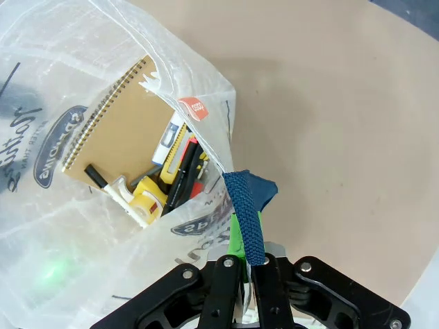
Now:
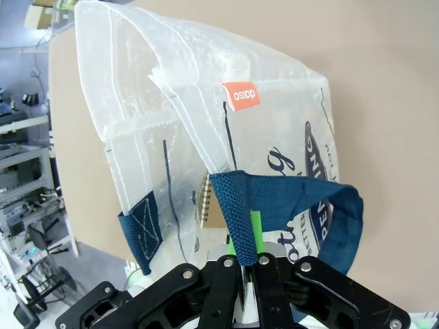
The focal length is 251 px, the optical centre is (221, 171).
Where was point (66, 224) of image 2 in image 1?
out of view
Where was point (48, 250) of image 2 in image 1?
out of view
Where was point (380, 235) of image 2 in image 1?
hidden
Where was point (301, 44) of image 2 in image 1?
[206, 23]
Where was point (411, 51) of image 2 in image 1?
[321, 49]
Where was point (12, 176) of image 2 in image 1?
out of view
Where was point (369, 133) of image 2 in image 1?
[254, 119]
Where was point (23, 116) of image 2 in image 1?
out of view
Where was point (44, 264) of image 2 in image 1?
out of view
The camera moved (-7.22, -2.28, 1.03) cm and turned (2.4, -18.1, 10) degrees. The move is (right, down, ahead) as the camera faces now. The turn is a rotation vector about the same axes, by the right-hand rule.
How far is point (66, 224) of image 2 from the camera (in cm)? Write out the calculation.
Match in image 1: out of view, so can't triangulate
Estimated depth ≈ 208.7 cm
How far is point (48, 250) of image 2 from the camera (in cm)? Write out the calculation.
Match in image 1: out of view, so can't triangulate
Estimated depth ≈ 192.0 cm
